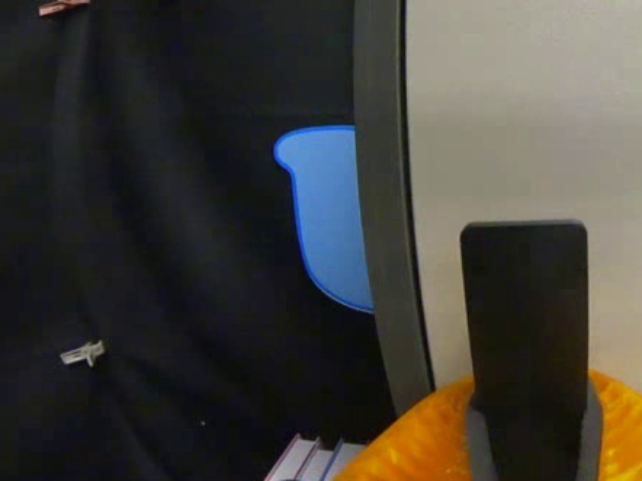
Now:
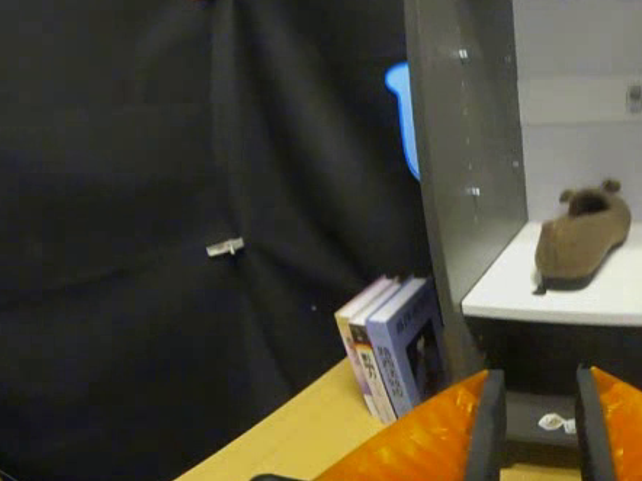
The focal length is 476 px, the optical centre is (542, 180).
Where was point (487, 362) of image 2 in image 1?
out of view
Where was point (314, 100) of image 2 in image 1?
[190, 160]
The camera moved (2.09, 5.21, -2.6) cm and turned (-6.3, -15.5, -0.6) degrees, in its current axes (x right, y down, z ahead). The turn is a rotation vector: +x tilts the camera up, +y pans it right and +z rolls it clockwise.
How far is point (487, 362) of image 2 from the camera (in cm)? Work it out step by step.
Match in image 1: out of view, so can't triangulate
Depth ≈ 54.6 cm
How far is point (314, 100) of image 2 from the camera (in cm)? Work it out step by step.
Match in image 1: (190, 160)
Lens distortion: too large to triangulate
Depth ≈ 90.7 cm
